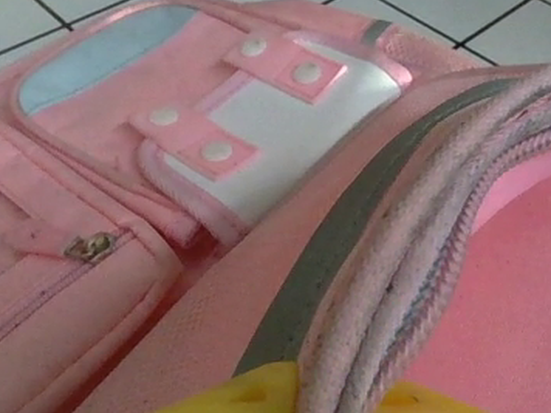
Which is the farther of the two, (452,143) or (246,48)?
(246,48)

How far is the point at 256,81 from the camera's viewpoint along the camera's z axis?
0.27m

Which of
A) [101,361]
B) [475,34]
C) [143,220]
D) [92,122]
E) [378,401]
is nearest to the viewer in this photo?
[378,401]

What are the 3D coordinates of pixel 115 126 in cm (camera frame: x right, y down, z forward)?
(-6.7, -3.4, 25.9)

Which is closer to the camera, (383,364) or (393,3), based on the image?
(383,364)

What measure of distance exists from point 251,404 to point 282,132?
17.6cm

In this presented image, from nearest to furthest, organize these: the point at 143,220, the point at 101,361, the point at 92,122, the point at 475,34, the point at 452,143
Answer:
the point at 452,143 → the point at 101,361 → the point at 143,220 → the point at 92,122 → the point at 475,34

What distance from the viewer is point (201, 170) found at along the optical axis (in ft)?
0.77

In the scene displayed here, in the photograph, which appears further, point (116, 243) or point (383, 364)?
point (116, 243)

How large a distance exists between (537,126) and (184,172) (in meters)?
0.15

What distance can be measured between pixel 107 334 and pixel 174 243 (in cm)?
3.9

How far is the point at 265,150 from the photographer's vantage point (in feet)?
0.79

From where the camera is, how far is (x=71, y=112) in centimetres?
26.8

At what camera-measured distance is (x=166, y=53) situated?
0.29 meters

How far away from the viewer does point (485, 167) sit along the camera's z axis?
95mm

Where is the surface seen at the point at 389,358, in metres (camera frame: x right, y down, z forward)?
(0.014, 0.018, 0.074)

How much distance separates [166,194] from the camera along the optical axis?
0.753 feet

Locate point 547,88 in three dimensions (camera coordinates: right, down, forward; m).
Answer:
(0.047, -0.020, 0.102)

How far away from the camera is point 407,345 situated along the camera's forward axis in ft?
0.25

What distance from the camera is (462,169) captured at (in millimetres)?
92

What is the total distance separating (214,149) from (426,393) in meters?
0.17

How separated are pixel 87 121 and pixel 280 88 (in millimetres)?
84

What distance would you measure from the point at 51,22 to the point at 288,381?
418 millimetres
